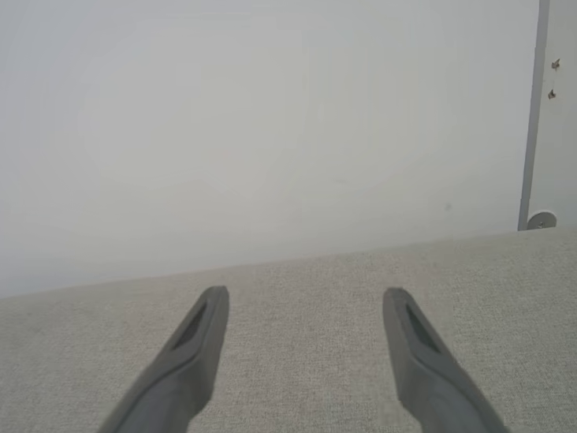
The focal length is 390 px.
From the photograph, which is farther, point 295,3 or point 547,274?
point 295,3

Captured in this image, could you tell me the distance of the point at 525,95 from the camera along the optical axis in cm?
47.6

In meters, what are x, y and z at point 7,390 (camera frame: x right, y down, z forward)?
(-0.235, 0.145, 0.321)

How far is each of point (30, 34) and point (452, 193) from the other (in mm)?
584

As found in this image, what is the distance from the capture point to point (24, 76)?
20.17 inches

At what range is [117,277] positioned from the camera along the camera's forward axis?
0.65m

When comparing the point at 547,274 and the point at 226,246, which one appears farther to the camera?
the point at 226,246

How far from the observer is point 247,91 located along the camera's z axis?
0.50 metres

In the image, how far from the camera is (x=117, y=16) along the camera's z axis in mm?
472

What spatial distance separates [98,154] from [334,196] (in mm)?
338

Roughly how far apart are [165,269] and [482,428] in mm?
621

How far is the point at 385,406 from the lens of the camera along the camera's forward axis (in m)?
0.23

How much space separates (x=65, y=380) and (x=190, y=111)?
0.34 metres

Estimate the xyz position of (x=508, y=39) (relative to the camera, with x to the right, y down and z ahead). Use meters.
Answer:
(0.256, -0.206, 0.448)

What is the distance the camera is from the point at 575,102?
0.50m

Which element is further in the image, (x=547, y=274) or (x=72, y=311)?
(x=72, y=311)

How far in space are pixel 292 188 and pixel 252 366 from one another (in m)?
0.31

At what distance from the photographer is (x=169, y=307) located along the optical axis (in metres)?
0.39

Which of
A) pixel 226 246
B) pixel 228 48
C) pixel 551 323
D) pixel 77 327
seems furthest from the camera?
pixel 226 246

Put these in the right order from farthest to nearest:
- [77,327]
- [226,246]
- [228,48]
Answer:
1. [226,246]
2. [228,48]
3. [77,327]

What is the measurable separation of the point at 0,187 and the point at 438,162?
25.22 inches

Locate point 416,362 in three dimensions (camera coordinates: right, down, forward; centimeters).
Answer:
(2.7, 3.1, 8.1)

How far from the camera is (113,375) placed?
1.012 feet
